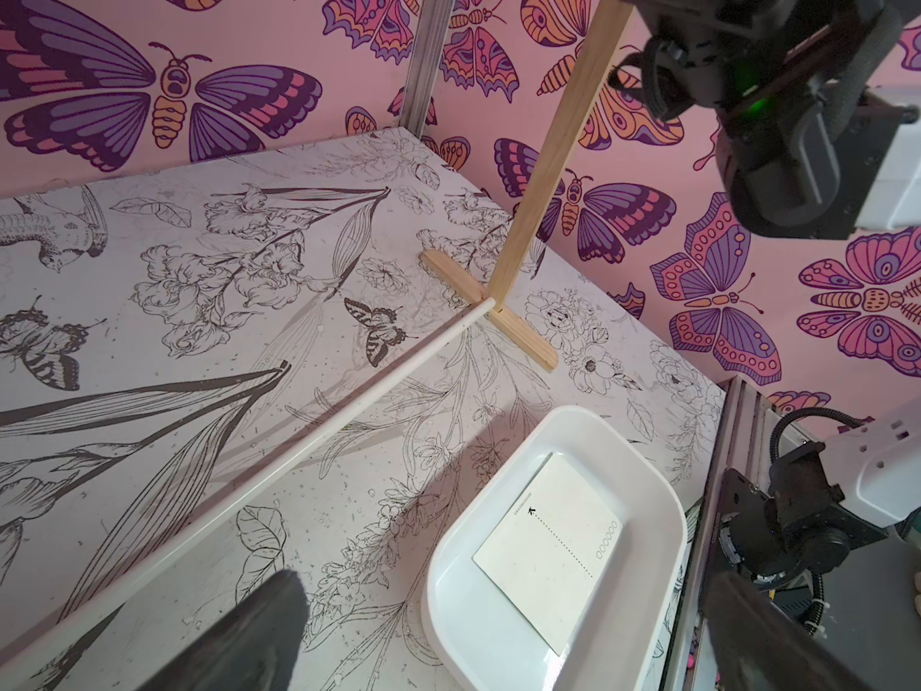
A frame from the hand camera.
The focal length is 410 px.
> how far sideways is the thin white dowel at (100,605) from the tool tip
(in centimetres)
left: 24.3 centimetres
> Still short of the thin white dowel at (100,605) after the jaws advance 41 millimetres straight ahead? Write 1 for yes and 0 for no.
1
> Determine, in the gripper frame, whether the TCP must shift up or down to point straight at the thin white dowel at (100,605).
down
